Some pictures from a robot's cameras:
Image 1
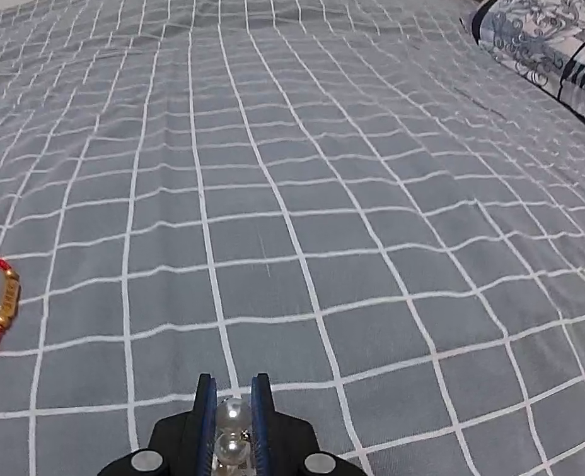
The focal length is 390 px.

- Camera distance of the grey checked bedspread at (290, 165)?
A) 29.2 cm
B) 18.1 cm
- A
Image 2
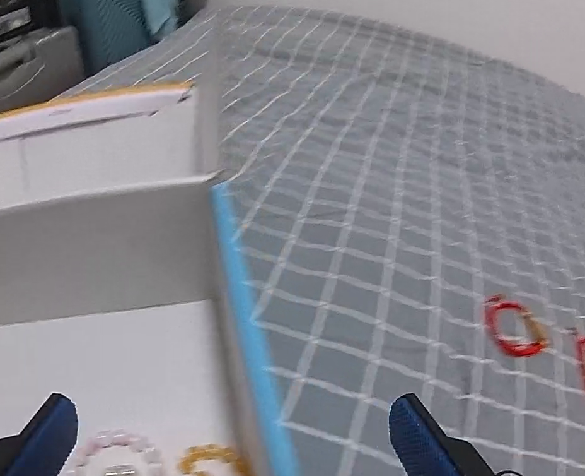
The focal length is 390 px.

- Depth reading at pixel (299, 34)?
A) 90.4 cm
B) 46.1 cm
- A
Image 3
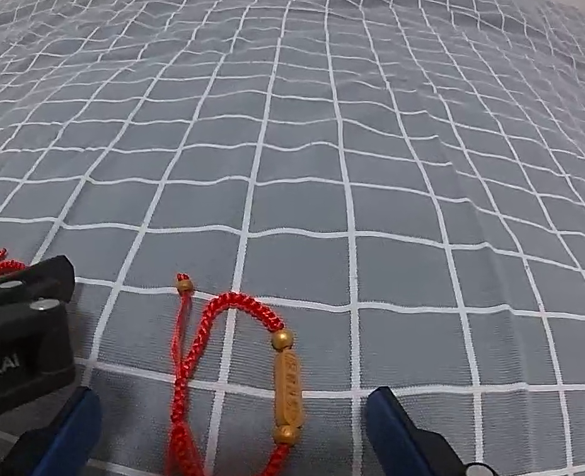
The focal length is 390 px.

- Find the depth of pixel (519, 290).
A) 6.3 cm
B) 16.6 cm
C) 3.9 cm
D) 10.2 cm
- B
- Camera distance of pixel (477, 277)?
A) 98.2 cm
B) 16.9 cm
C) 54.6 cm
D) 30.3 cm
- B
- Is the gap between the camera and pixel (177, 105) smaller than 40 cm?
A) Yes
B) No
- A
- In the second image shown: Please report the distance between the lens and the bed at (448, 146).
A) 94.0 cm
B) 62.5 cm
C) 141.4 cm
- B
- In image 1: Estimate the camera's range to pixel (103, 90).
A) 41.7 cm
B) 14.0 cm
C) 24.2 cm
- A
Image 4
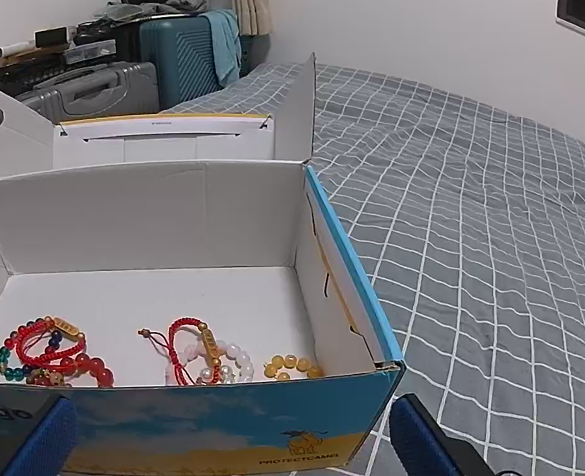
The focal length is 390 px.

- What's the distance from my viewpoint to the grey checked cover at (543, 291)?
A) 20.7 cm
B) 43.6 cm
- B
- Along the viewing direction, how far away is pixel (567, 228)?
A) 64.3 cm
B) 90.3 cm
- A
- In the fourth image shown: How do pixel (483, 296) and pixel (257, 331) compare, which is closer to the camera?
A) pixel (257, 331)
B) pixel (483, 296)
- A
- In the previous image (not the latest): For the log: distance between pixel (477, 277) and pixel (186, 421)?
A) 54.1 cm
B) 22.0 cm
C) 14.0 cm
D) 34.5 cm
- C
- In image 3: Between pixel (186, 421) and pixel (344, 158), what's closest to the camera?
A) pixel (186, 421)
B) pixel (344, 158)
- A
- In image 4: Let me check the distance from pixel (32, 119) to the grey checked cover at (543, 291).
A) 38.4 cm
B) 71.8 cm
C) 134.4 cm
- B
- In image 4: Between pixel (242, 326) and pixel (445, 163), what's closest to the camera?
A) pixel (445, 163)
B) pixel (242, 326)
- B
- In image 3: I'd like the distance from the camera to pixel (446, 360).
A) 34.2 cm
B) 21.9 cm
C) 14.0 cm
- C
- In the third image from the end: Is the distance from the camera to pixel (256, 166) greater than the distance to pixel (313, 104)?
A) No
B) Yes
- A
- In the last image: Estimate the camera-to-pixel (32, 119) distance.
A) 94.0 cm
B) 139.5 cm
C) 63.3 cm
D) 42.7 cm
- D
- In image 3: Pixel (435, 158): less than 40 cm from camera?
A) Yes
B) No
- A
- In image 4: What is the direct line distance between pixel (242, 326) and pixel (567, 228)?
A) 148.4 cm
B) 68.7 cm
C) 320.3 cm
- B
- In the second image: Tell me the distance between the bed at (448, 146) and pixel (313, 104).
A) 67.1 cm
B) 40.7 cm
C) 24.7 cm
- C
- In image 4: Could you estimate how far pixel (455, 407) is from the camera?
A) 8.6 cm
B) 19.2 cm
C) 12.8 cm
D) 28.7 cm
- D
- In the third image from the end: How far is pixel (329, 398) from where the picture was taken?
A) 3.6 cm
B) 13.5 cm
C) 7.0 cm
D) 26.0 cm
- D
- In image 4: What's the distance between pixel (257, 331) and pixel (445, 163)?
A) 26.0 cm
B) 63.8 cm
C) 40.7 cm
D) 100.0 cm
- B
